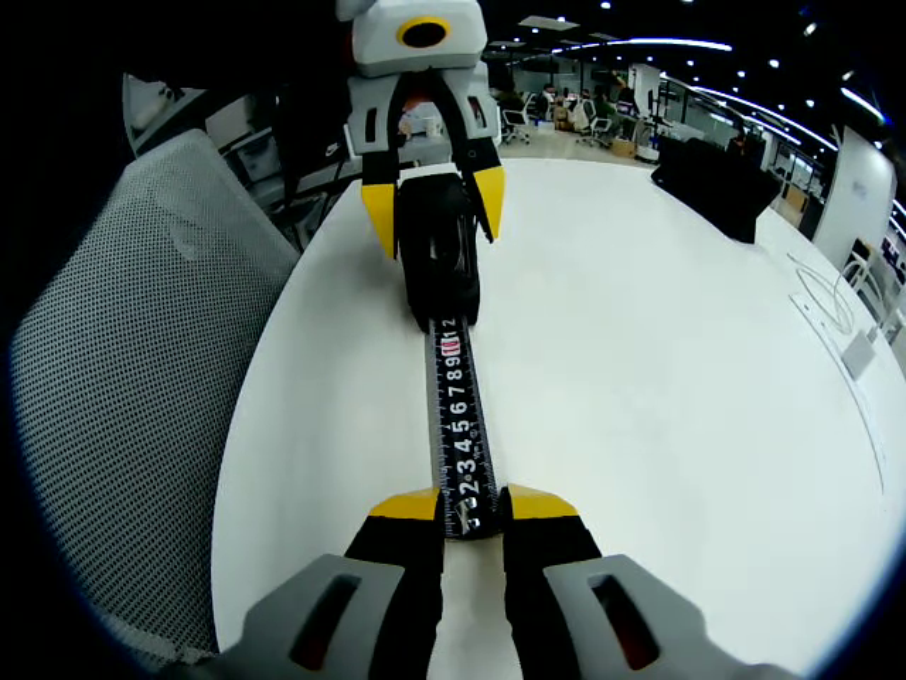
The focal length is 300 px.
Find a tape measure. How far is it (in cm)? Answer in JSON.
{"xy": [467, 480], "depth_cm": 12.0}
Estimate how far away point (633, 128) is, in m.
3.29
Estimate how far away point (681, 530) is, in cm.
9.7
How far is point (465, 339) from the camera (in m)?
0.17
